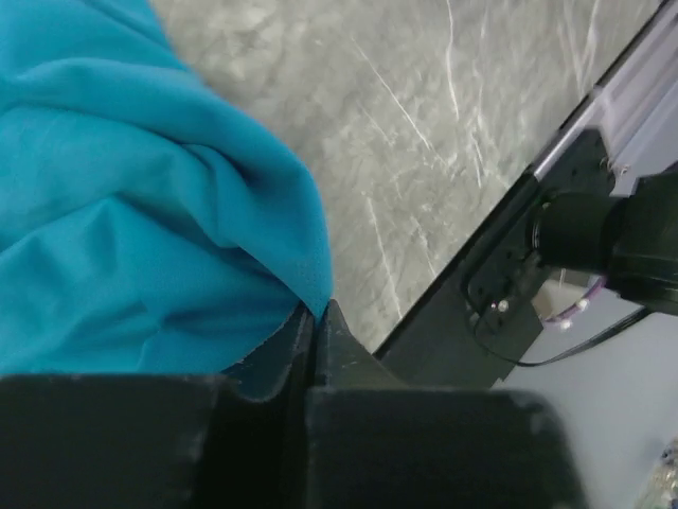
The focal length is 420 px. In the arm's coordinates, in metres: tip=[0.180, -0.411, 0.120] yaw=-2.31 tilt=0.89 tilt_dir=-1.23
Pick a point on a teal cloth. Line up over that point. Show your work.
Teal cloth: at (163, 232)
Going straight down, the gripper lands at: (266, 281)
Error right in the image: about -0.042 m
Error up in the image: about 0.022 m
Image right, in the arm's axes = (cos(yaw), sin(yaw)) = (cos(-2.31), sin(-2.31)) = (-0.674, -0.739)
Image up, in the arm's axes = (-sin(yaw), cos(yaw)) = (0.739, -0.674)
Move = error right * image right + error up * image up = -0.042 * (-0.674, -0.739) + 0.022 * (0.739, -0.674) = (0.045, 0.016) m
Goal = tip + move = (0.180, -0.411) + (0.045, 0.016) = (0.225, -0.395) m
Distance to move = sqrt(0.045^2 + 0.016^2) = 0.048 m
Already lined up (within 0.02 m)? 0.048 >= 0.02, so no
